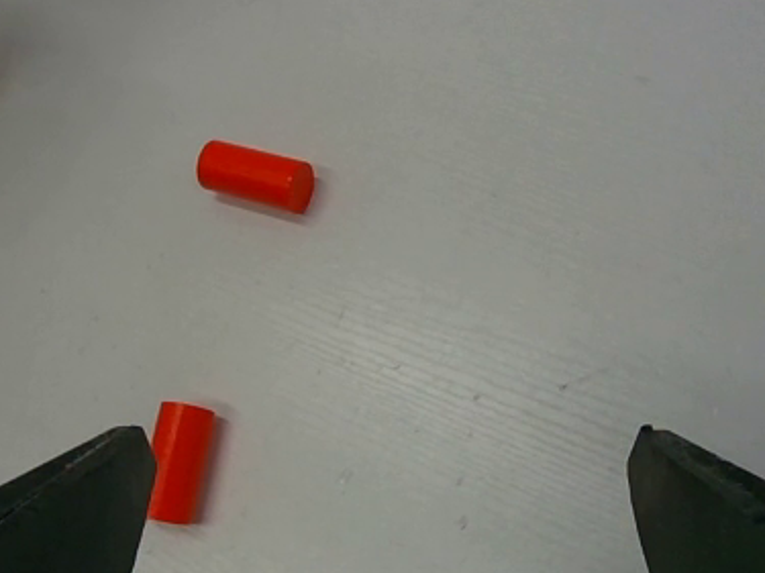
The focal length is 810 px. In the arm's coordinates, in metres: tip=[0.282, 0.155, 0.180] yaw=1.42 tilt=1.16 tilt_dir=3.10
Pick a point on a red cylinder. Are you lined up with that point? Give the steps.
Red cylinder: pixel (239, 172)
Where the gripper would land if lowered straight down: (497, 514)
Offset right in the image ≈ -0.107 m
Offset up in the image ≈ 0.151 m
Image right, in the arm's axes = (cos(yaw), sin(yaw)) = (cos(1.42), sin(1.42)) = (0.150, 0.989)
Image up, in the arm's axes = (-sin(yaw), cos(yaw)) = (-0.989, 0.150)
Move = offset right × image right + offset up × image up = -0.107 × (0.150, 0.989) + 0.151 × (-0.989, 0.150) = (-0.165, -0.083) m
Goal = tip + move = (0.282, 0.155) + (-0.165, -0.083) = (0.117, 0.072) m
Length of the move = √((-0.165)² + (-0.083)²) = 0.185 m
Lined up (within 0.02 m)? 0.185 ≥ 0.02, so no
